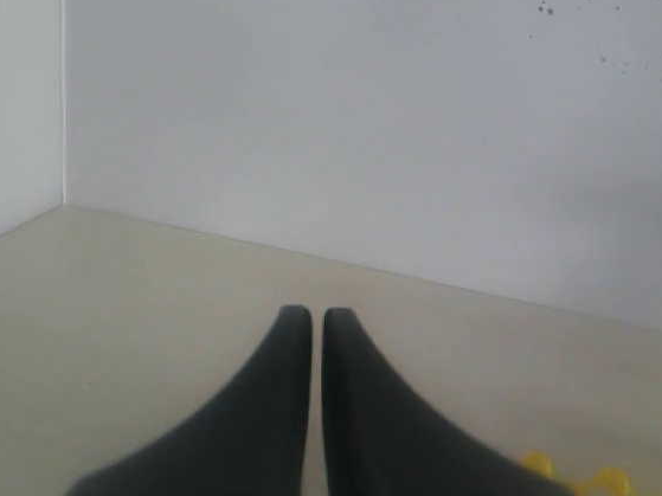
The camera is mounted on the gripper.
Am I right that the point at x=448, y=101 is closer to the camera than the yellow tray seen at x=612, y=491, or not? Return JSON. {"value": false}
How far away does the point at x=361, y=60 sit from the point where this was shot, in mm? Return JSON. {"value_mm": 621}
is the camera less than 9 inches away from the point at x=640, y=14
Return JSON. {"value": false}
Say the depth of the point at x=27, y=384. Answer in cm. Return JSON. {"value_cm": 45.0}
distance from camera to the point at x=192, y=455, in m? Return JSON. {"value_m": 0.064}
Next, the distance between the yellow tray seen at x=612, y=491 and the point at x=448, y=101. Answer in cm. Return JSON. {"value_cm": 39.2}
